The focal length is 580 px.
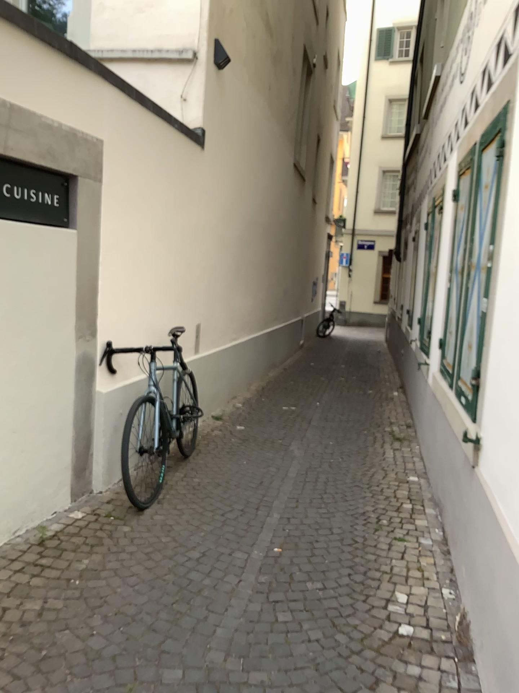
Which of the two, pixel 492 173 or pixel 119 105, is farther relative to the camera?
pixel 119 105

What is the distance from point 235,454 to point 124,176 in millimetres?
2332

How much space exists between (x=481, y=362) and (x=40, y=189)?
234 cm

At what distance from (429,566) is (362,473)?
1.49m

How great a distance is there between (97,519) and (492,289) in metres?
2.38

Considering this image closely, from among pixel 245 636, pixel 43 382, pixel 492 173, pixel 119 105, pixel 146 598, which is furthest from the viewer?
pixel 119 105

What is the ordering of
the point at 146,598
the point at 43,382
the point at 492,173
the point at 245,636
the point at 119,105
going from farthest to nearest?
the point at 119,105, the point at 43,382, the point at 492,173, the point at 146,598, the point at 245,636

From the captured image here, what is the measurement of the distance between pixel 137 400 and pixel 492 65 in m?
2.87

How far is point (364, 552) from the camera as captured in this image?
315cm

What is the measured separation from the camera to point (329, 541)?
3.29m

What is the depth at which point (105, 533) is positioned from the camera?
10.2 ft

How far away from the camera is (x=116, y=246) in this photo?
12.0 ft

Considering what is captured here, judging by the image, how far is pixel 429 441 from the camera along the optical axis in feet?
14.3

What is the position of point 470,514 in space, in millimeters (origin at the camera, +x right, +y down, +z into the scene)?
(907, 734, 2518)

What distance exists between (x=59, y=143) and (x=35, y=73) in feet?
1.18

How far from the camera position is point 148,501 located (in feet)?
11.8

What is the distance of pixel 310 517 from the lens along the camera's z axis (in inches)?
143

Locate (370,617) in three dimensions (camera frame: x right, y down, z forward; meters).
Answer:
(0.48, 1.19, 2.53)

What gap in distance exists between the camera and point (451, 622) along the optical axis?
2.49 meters

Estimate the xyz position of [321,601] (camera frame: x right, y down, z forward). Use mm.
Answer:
(280, 1173, 2666)

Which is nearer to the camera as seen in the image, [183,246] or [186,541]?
[186,541]

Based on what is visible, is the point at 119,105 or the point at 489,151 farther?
the point at 119,105

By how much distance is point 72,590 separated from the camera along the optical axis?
8.41ft
